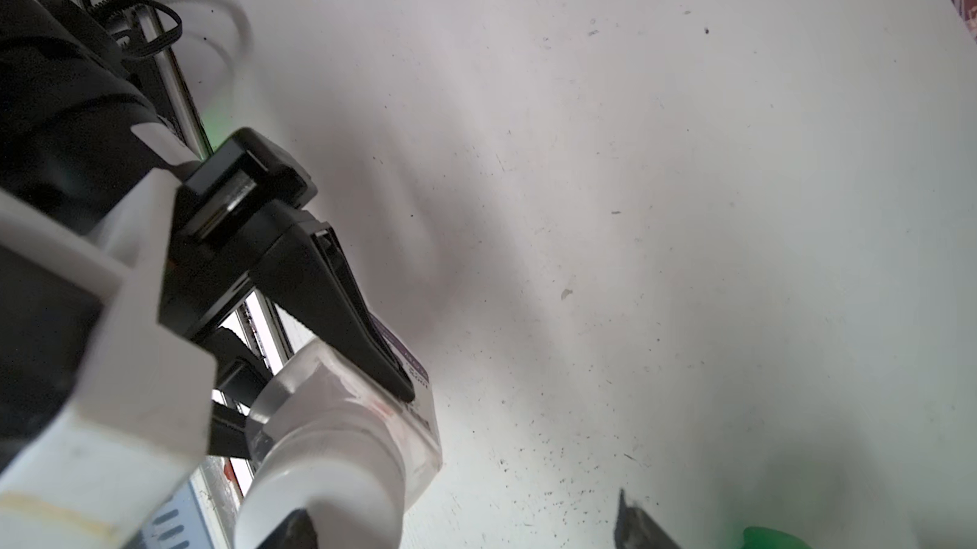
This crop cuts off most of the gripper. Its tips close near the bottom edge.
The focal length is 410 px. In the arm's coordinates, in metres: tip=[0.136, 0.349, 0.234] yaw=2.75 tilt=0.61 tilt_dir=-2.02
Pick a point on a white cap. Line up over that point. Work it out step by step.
White cap: pixel (330, 472)
Spot straight below the gripper: (458, 413)
Error right in the image ≈ -0.033 m
Error up in the image ≈ 0.011 m (as if seen from straight overhead; perspective puts the point's pixel below the landing spot)
Image right, in the arm's axes = (cos(yaw), sin(yaw)) = (cos(2.75), sin(2.75)) = (-0.924, 0.382)
Image up, in the arm's axes = (-sin(yaw), cos(yaw)) = (-0.382, -0.924)
Move = error right × image right + error up × image up = -0.033 × (-0.924, 0.382) + 0.011 × (-0.382, -0.924) = (0.026, -0.023) m
New position = tip + move = (0.136, 0.349) + (0.026, -0.023) = (0.162, 0.326) m
Length of the move = √(0.026² + (-0.023)²) = 0.035 m
Lined up before the move (within 0.02 m)? 0.035 ≥ 0.02, so no
